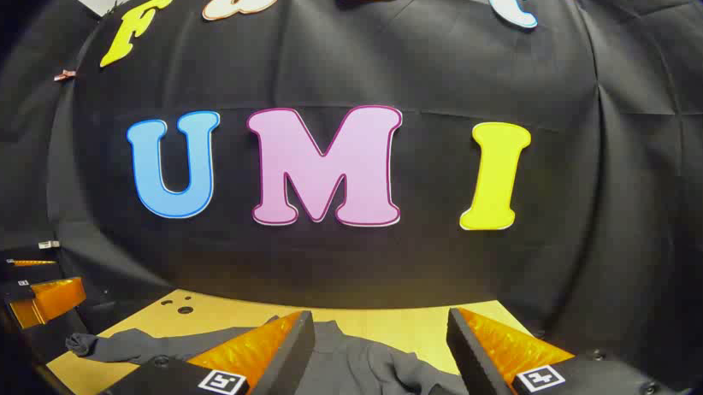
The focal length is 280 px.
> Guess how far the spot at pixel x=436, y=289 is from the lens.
705 mm
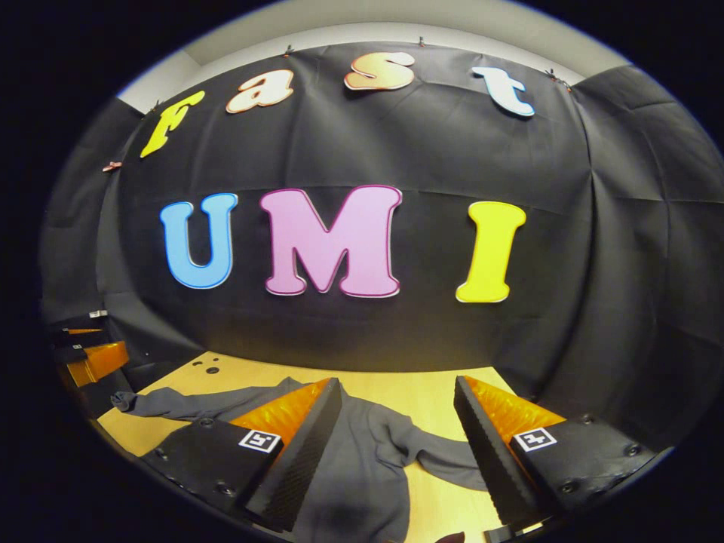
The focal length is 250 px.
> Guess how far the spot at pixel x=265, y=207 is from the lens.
562 mm
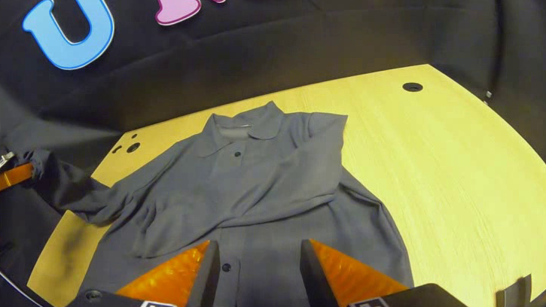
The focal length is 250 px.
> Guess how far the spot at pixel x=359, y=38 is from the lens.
537 mm
